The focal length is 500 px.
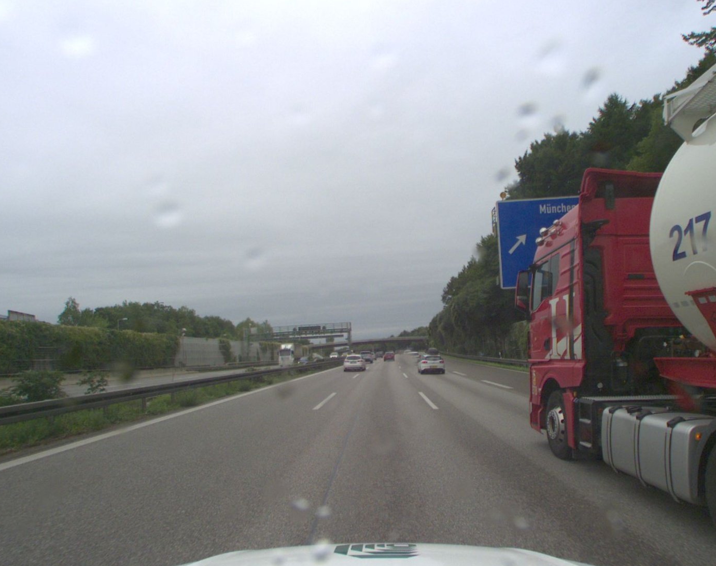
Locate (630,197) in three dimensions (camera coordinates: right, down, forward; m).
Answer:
(2.92, -0.89, 5.50)

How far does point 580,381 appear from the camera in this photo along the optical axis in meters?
6.15

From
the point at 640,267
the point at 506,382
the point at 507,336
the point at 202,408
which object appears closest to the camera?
the point at 640,267

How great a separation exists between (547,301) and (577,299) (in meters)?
1.18

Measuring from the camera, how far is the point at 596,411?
5641 millimetres

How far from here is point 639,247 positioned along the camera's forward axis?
5765 mm

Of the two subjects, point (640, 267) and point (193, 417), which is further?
point (193, 417)

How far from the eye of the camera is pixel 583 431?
19.6 ft

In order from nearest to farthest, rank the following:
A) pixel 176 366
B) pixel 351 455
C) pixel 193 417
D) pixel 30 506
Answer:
pixel 30 506 → pixel 351 455 → pixel 193 417 → pixel 176 366

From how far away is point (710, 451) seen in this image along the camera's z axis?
368 centimetres

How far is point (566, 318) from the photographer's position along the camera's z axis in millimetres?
6734

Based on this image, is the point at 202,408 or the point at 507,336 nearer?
the point at 202,408

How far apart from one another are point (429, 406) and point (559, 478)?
8129mm

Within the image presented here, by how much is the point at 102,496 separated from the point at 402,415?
25.8 feet

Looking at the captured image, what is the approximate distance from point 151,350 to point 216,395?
4267cm

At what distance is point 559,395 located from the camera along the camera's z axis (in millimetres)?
6821

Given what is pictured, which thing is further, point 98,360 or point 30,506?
point 98,360

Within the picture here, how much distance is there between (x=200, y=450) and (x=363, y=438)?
2827mm

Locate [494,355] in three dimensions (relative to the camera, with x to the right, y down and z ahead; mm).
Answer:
(16229, 8592, 58681)

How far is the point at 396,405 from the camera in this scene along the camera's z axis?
14345 mm

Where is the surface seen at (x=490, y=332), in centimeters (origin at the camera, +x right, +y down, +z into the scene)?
(1604, 604, 6015)

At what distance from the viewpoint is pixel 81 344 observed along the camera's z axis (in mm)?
44320

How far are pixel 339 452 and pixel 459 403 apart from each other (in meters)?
7.86
